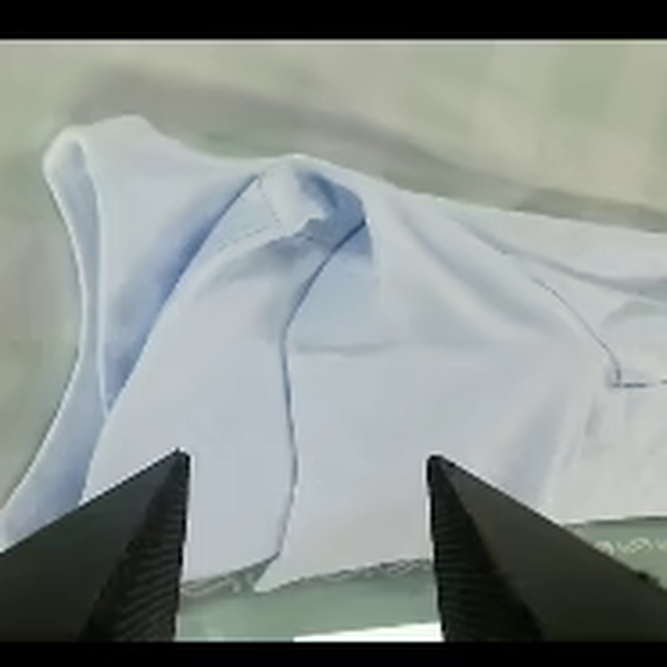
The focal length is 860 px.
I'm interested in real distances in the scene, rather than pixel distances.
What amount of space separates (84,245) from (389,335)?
0.442 ft

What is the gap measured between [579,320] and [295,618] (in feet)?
0.639

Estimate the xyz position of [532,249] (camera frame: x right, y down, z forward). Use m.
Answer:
(0.089, -0.038, 0.389)

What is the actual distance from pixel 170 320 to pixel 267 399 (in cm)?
5.4

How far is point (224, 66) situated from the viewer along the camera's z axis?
282 mm

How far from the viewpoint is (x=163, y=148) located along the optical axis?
0.280m

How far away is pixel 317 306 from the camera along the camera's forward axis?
33.4 centimetres

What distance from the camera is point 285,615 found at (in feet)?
1.216

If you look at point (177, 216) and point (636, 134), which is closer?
point (177, 216)

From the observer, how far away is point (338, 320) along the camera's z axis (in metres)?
0.341

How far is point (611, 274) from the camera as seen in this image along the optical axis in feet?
1.391

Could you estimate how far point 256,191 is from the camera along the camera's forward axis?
304 millimetres

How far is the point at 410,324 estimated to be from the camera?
14.30 inches

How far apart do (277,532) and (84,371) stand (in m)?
0.114

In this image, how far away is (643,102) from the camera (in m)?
0.397

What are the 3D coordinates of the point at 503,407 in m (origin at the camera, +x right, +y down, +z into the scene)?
(0.081, 0.035, 0.409)

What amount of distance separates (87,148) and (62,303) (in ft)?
0.165

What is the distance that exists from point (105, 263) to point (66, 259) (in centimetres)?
1.3

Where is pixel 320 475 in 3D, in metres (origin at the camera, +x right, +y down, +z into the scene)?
(-0.005, 0.059, 0.360)

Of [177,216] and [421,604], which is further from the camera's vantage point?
[421,604]

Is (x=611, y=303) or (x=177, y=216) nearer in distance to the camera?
(x=177, y=216)
